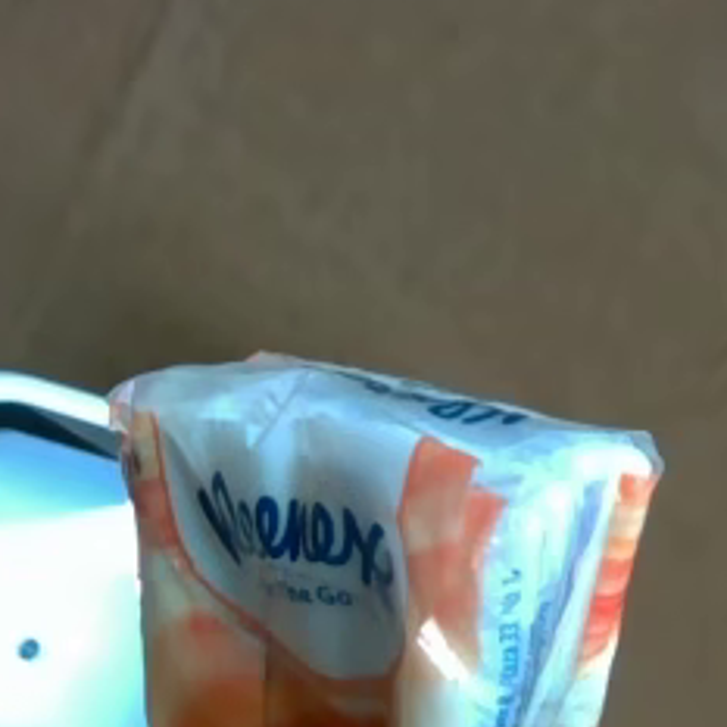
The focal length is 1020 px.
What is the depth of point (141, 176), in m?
0.242
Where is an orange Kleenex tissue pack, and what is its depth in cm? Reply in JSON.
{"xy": [391, 522], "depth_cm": 8.5}
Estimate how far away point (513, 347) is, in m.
0.254
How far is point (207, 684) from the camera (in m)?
0.101
